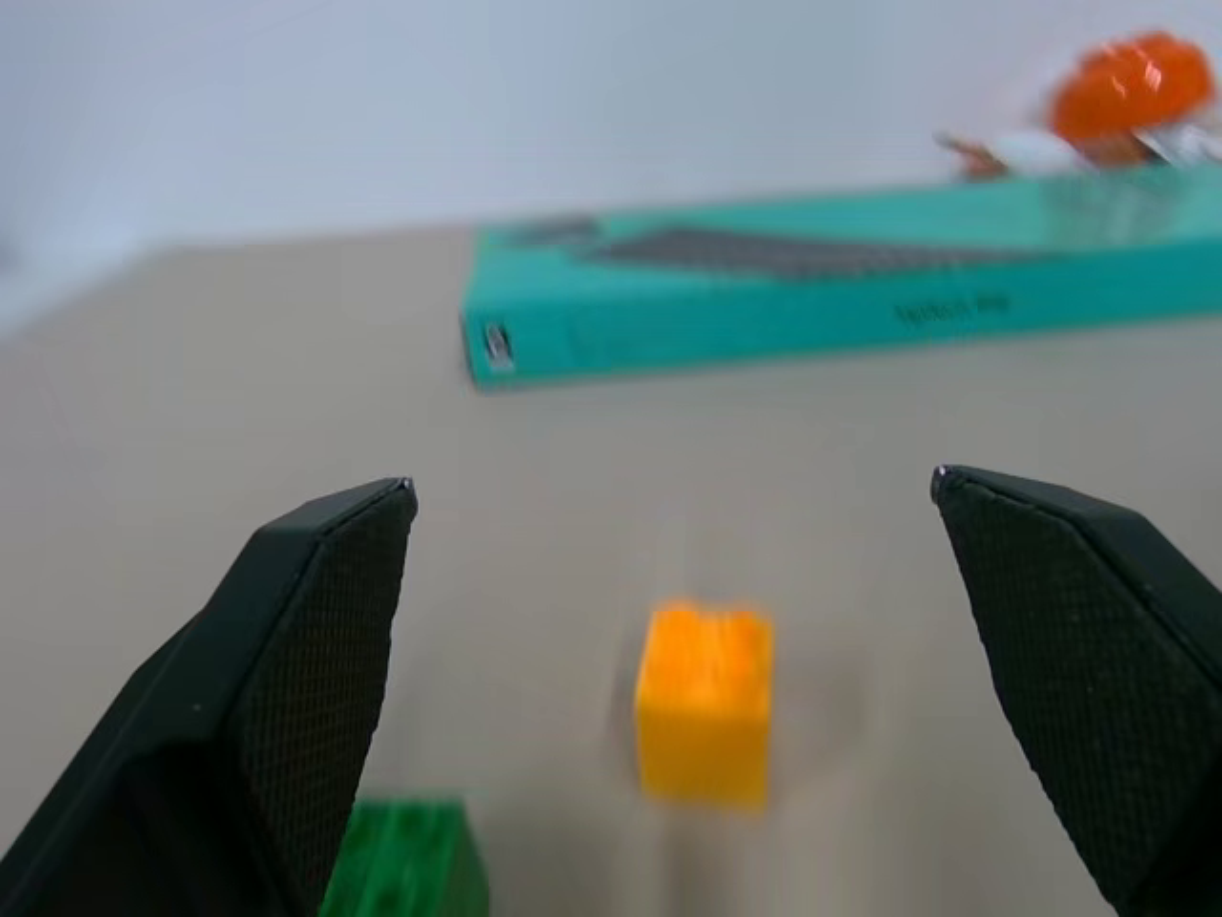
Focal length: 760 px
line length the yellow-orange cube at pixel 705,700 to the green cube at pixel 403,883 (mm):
72
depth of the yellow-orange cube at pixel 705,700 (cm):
17
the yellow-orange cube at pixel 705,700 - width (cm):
3
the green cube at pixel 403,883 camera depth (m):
0.13
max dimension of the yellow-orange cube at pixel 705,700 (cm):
5
